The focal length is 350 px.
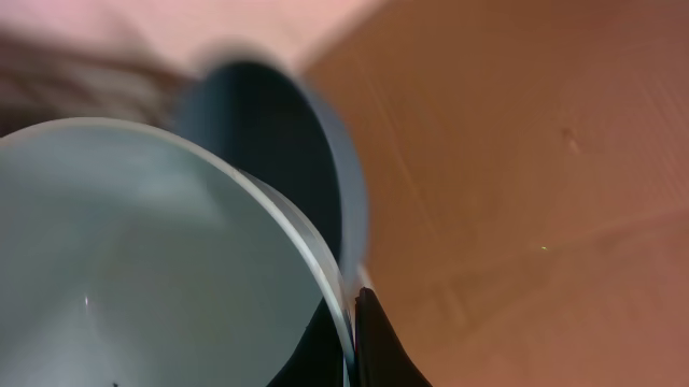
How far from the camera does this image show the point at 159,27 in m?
0.381

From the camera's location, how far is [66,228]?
0.117m

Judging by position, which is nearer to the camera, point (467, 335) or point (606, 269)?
point (606, 269)

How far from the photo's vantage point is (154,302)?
127 mm

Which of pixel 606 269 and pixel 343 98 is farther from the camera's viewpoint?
pixel 343 98

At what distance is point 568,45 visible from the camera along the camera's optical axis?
382 millimetres

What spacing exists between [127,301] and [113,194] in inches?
1.64

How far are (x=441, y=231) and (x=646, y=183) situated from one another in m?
0.226

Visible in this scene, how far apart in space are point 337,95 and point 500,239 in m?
0.313

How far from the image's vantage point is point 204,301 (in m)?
0.122

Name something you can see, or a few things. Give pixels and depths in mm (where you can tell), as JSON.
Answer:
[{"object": "smaller light blue bowl", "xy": [141, 258], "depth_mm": 126}, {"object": "large dark blue bowl", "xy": [273, 140]}]

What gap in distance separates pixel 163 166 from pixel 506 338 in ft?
1.574

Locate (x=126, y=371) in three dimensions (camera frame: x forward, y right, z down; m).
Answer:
(0.130, -0.081, 0.068)

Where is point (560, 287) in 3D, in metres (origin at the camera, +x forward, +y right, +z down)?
(0.415, 0.263, 0.115)

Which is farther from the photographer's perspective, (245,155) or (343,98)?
(343,98)

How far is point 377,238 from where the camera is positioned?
21.02 inches

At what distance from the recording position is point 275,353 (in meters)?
0.114

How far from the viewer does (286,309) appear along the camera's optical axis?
4.43 inches
